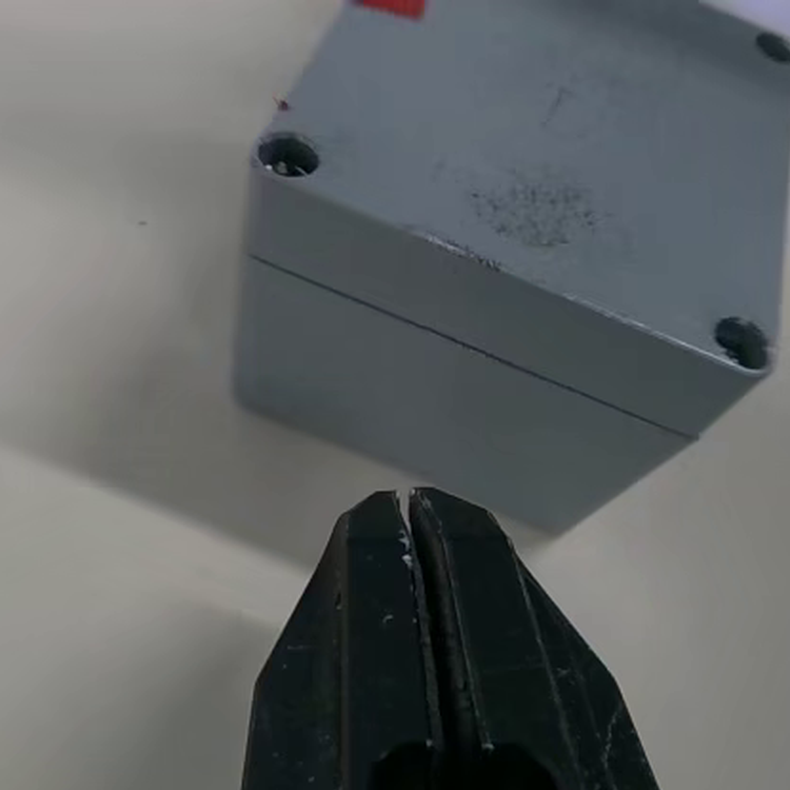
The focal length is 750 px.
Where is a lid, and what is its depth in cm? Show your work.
Location: (543, 181)
Opposite edges: (310, 66), (780, 254)
Size in pixels = sqrt((780 - 310)^2 + (254 - 66)^2) = 506 px
True size ≈ 7.7 cm
Distance from the camera = focal length * true size / size in pixels = 750 * 7.7 / 506 = 11.4 cm
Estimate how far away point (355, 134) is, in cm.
10.8
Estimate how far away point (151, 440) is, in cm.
14.4
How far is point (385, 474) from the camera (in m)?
0.150
